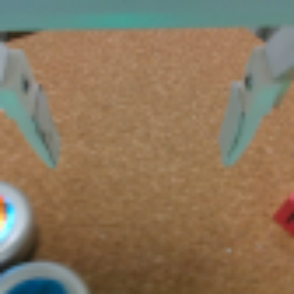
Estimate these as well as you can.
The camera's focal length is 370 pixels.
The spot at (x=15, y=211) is 3.9 centimeters above the table.
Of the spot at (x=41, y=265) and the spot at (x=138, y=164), the spot at (x=138, y=164) is lower.
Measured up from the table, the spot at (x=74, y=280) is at 3.5 centimeters.
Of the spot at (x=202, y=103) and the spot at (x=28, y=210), the spot at (x=28, y=210) is higher.
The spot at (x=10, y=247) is 3.5 centimeters above the table.
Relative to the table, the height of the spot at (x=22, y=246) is 3.0 centimeters.
